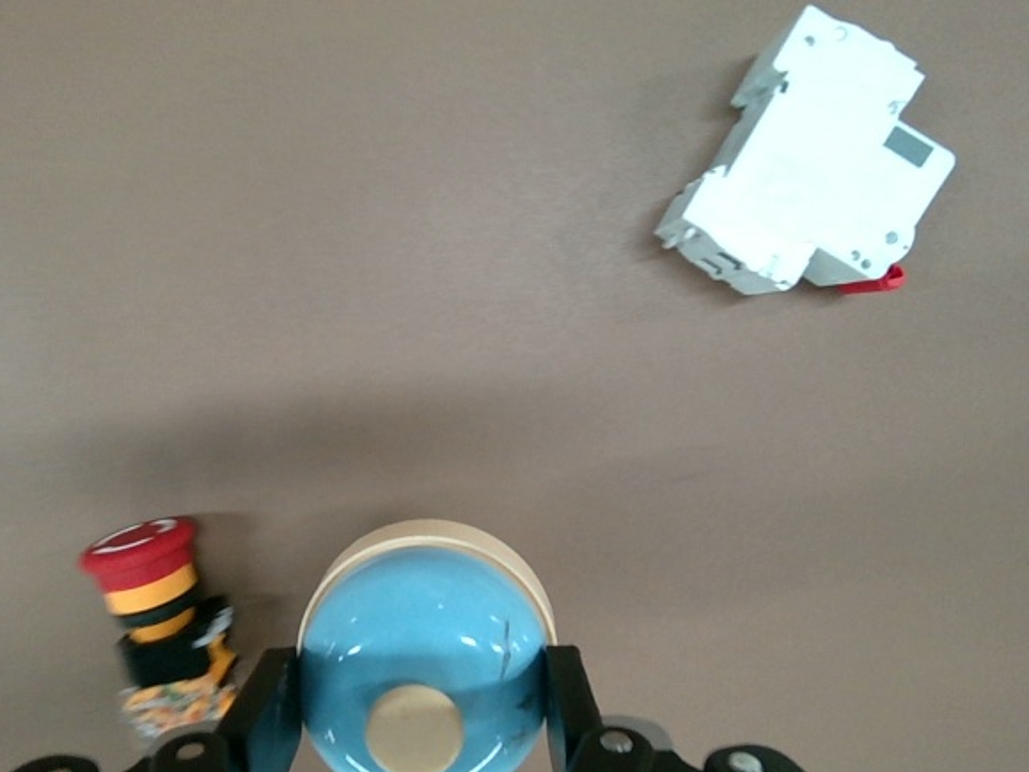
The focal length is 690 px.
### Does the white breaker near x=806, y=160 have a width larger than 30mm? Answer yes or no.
Yes.

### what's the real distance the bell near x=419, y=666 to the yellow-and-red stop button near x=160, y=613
Roughly 141mm.

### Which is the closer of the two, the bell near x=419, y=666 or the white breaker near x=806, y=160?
The bell is closer to the camera.

